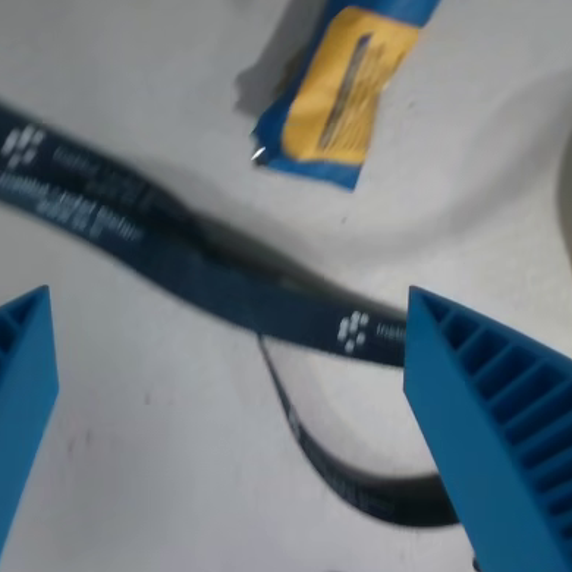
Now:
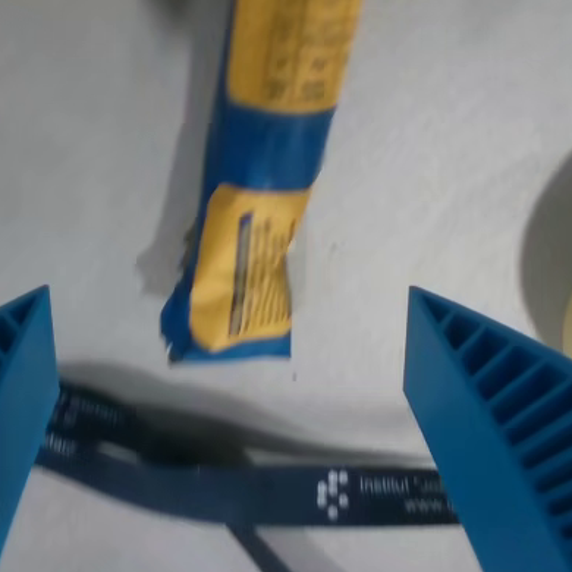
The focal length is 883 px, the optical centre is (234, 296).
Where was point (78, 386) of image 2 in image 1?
[154, 183]
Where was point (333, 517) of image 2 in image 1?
[349, 349]
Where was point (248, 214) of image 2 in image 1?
[367, 36]
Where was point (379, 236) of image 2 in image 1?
[451, 105]
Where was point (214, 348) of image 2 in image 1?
[300, 158]
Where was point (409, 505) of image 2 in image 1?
hidden
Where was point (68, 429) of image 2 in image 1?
[140, 215]
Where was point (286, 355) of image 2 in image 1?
[350, 190]
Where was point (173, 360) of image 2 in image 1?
[259, 163]
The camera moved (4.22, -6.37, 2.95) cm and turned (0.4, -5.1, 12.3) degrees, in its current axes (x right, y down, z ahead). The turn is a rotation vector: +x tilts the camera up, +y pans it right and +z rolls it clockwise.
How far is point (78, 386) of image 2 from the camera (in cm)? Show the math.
Match in image 1: (154, 183)
Lens distortion: small
With the camera's turn undone = (154, 183) rotated by (-0.4, 5.1, -12.3) degrees = (211, 201)
Shift in y = 201 - 386 = -185 px
Pixels from centre = 201 - 296 = -95 px
Depth = (focal length × move down - pixels from centre × move ahead) / shift = (883 × (-6.37) - (-95) × 2.95) / (-185) = (-5624.71 - (-280.25)) / (-185) = -5344.46 / (-185) = 28.9 cm
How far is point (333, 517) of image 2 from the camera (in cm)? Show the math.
Match in image 1: (349, 349)
Lens distortion: small
With the camera's turn undone = (349, 349) rotated by (-0.4, 5.1, -12.3) degrees = (439, 321)
Shift in y = 321 - 517 = -196 px
Pixels from centre = 321 - 296 = 25 px
Depth = (focal length × move down - pixels from centre × move ahead) / shift = (883 × (-6.37) - 25 × 2.95) / (-196) = (-5624.71 - 73.75) / (-196) = -5698.46 / (-196) = 29.1 cm
